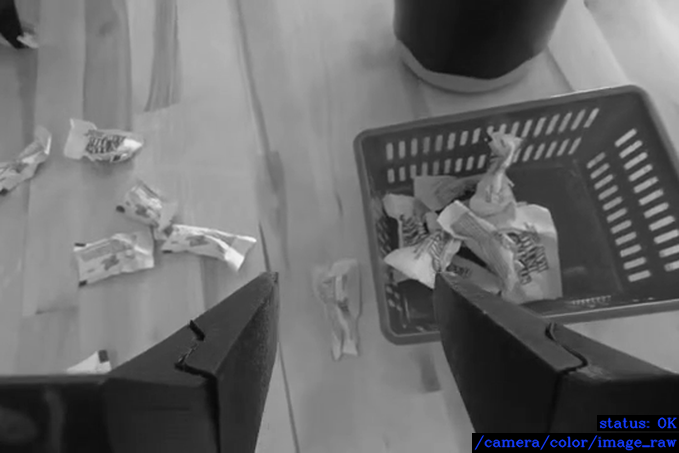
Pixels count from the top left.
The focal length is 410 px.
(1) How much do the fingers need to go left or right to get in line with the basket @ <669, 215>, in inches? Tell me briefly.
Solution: 6.1 inches right, roughly.
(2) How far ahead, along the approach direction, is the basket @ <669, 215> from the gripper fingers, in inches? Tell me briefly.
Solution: 3.6 inches from the fingertips.
